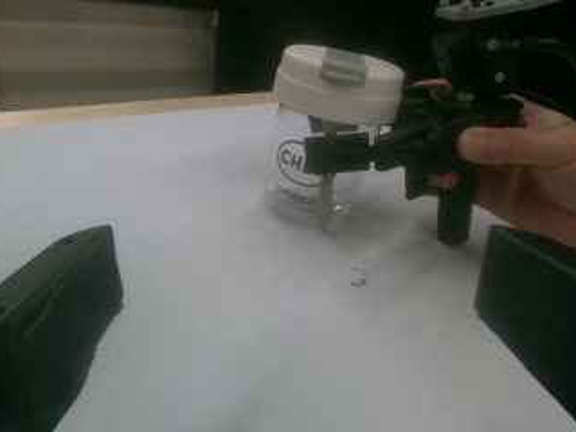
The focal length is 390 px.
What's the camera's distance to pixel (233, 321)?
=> 8 in or so.
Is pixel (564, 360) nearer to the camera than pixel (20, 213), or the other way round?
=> The nearer one is pixel (564, 360).
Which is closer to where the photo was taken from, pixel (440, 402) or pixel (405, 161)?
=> Pixel (440, 402) is in front.
